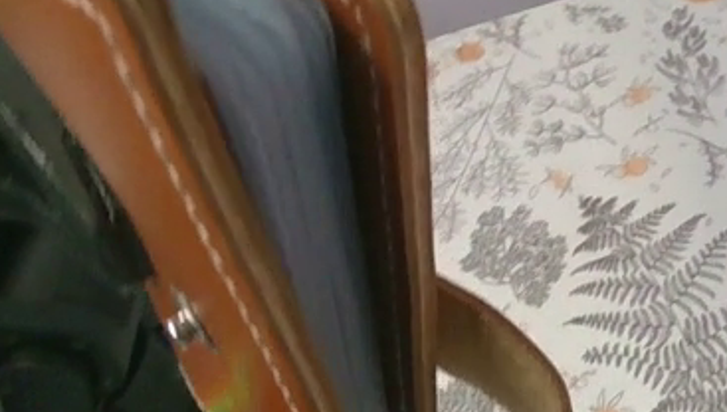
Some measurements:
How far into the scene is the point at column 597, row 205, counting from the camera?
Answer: Close to 46 centimetres.
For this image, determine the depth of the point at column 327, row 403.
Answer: It's roughly 8 centimetres from the lens.
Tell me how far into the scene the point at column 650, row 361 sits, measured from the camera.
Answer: Its depth is about 39 centimetres.
